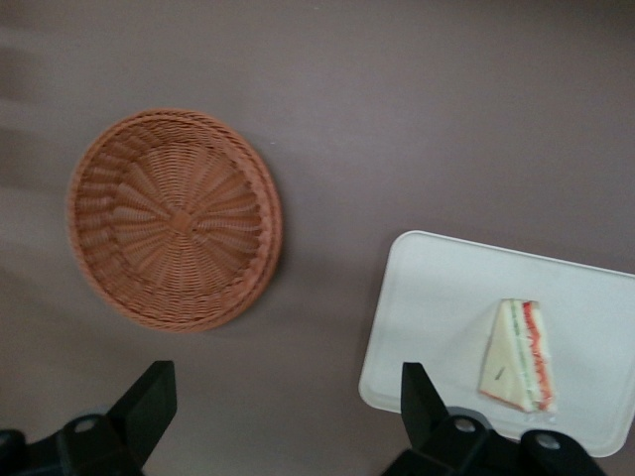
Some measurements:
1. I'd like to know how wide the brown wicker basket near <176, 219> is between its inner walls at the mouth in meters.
Around 0.273 metres.
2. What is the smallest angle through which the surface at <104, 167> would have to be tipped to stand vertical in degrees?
Around 31°.
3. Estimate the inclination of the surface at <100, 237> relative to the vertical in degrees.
Around 37°.
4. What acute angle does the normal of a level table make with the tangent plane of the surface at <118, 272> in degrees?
Around 36°.
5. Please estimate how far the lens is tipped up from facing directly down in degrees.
Around 9°.
